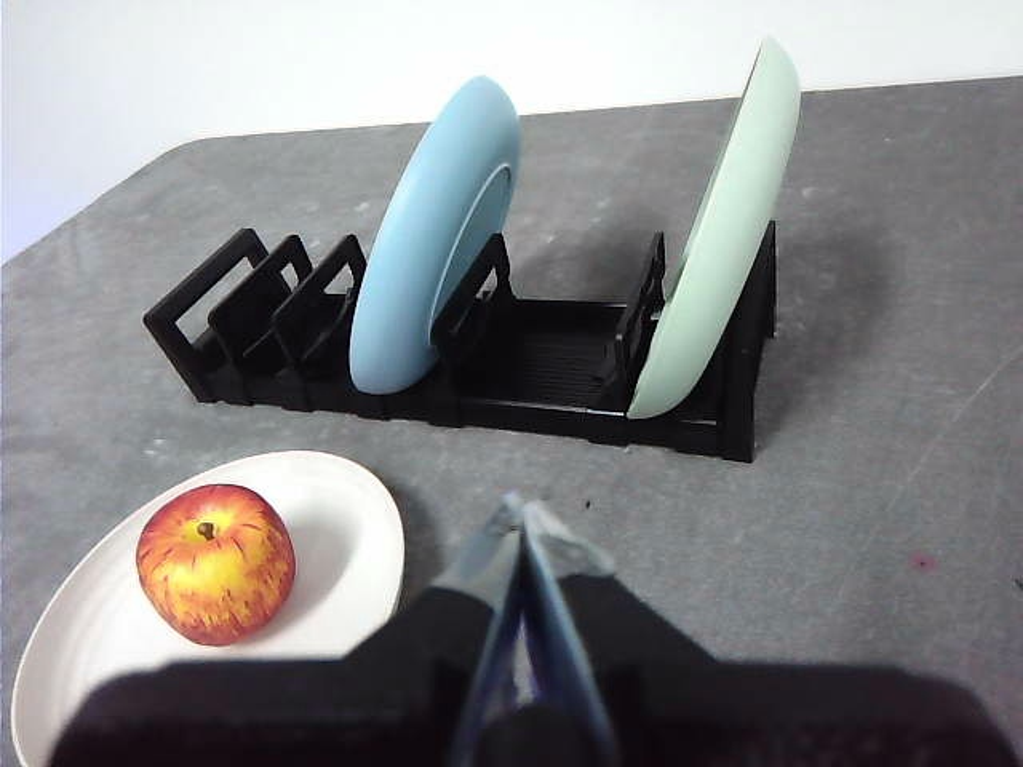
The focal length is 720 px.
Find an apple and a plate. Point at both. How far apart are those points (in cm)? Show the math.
Apple: pixel (214, 555), depth ≈ 33.2 cm
Plate: pixel (98, 631), depth ≈ 38.2 cm
Gap in the image plane ≈ 9.8 cm
Depth gap = 38.2 - 33.2 = 5.0 cm
Distance = √(gap in the image plane² + depth gap²) = √(9.8² + 5.0²) = 11.0 cm
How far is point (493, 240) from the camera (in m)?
0.47
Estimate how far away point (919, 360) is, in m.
0.41
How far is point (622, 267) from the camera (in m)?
0.55
